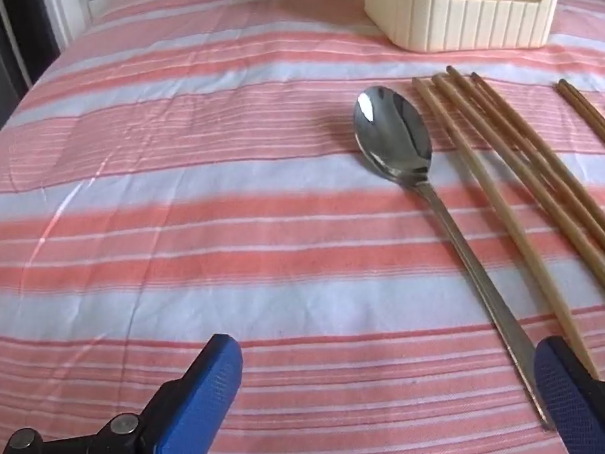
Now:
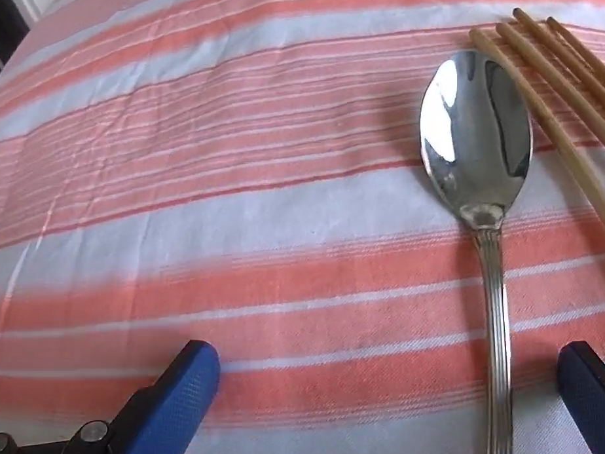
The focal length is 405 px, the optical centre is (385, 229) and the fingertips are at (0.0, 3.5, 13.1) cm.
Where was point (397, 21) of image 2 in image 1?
[365, 72]
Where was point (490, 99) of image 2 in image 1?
[400, 116]
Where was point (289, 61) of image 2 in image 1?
[289, 90]
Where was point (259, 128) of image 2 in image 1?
[265, 127]
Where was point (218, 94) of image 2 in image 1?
[238, 104]
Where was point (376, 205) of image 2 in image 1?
[335, 172]
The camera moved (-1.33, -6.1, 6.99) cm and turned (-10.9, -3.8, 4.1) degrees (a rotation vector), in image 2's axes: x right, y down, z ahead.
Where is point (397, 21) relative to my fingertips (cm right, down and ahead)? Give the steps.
Match in image 1: (365, 72)
Lens distortion: too large to triangulate
Depth: about 18.6 cm
Right of the camera: about 0.6 cm
Down from the camera: about -10.5 cm
From the fingertips = (right, down, depth) - fingertips = (0.6, -10.5, 18.6) - (0.0, 3.5, 13.1) = (0.6, -14.0, 5.5) cm
Between the fingers? no
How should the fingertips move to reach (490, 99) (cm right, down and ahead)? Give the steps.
Match in image 1: (400, 116)
Lens distortion: small
With the camera's turn undone = (400, 116) rotated by (10.9, 3.8, -4.1) degrees = (418, 25)
Parallax in y = 25 - 99 = -74 px
Pixels from centre = 25 - 229 = -204 px
Depth = (focal length * move down - pixels from centre * move ahead) / parallax = (405 * (-6.1) - (-204) * 6.99) / (-74) = (-2470.5 - (-1425.96)) / (-74) = -1044.54 / (-74) = 14.1 cm
Right of the camera: about 3.9 cm
Down from the camera: about -4.8 cm
From the fingertips = (right, down, depth) - fingertips = (3.9, -4.8, 14.1) - (0.0, 3.5, 13.1) = (3.9, -8.3, 1.0) cm
Between the fingers? no
